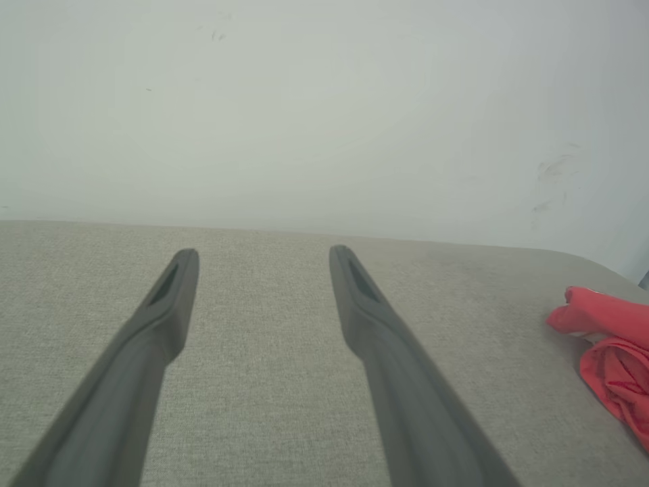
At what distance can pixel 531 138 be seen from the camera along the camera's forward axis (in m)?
0.72

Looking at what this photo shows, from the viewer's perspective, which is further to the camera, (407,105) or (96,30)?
(407,105)

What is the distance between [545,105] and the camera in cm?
69.1

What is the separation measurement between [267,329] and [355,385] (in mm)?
87

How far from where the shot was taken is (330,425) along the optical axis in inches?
9.27

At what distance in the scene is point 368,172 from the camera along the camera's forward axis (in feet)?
2.18

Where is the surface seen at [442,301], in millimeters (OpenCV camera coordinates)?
(131, 65, 394)

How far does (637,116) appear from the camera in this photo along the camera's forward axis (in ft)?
2.49

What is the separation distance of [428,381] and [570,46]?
826 mm

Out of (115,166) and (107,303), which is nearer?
(107,303)

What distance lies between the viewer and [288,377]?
10.19 inches

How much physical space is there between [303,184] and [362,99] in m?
0.18

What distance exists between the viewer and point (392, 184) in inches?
27.24

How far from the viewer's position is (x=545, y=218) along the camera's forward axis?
84.0 centimetres

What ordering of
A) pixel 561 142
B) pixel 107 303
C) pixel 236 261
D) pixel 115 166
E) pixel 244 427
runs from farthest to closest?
pixel 561 142 > pixel 115 166 > pixel 236 261 > pixel 107 303 > pixel 244 427

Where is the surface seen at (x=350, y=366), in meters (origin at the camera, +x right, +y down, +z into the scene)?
(0.021, 0.102, 0.283)

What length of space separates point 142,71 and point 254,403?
1.695 ft

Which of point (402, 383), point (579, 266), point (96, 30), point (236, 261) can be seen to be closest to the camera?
point (402, 383)

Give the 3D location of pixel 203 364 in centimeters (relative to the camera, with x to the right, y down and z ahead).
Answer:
(-9.4, 9.5, 25.0)

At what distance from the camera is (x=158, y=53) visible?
473mm

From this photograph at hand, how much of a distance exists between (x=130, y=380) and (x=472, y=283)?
45.0 centimetres

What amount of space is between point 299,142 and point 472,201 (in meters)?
0.41

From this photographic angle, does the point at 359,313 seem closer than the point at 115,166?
Yes
